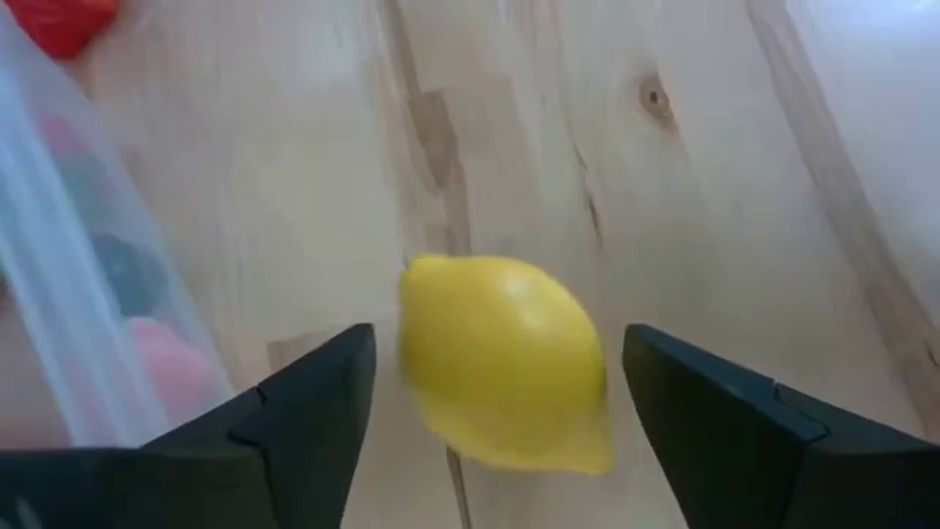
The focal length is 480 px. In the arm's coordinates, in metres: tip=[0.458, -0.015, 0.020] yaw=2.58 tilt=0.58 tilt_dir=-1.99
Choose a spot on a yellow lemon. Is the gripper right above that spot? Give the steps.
Yellow lemon: at (507, 365)
Where the gripper would land: (514, 345)
Error right in the picture ≈ -0.001 m
Error up in the picture ≈ -0.004 m
Picture right, in the arm's axes = (cos(yaw), sin(yaw)) = (cos(2.58), sin(2.58)) = (-0.846, 0.533)
Picture up, in the arm's axes = (-sin(yaw), cos(yaw)) = (-0.533, -0.846)
Move = error right × picture right + error up × picture up = -0.001 × (-0.846, 0.533) + (-0.004) × (-0.533, -0.846) = (0.003, 0.003) m
Target = tip + move = (0.458, -0.015) + (0.003, 0.003) = (0.461, -0.012) m
Distance to move = √(0.003² + 0.003²) = 0.004 m
Lined up (within 0.02 m)? 0.004 < 0.02, so yes
